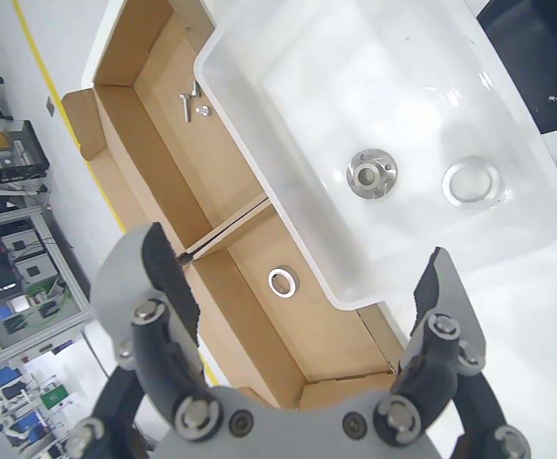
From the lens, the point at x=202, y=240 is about 40 centimetres away.
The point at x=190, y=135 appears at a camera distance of 44 centimetres.
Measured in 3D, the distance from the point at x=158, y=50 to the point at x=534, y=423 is 74 centimetres.
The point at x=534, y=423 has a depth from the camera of 27 centimetres.
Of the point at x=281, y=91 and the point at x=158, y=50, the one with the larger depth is the point at x=158, y=50.
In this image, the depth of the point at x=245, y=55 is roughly 30 centimetres.
